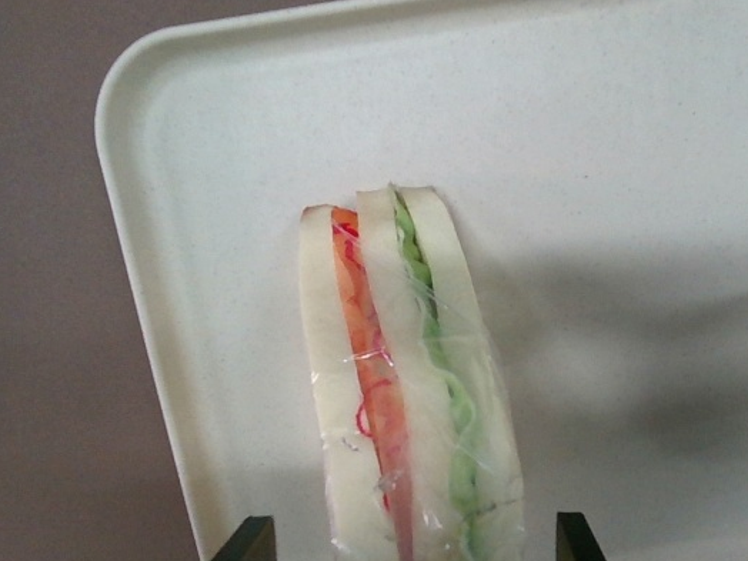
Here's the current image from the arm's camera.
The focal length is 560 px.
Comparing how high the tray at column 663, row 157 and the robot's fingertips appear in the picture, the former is higher.
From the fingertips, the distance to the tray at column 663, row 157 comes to 13.4 centimeters.
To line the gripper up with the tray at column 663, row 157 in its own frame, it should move 8.0 centimeters right and 10.3 centimeters up.
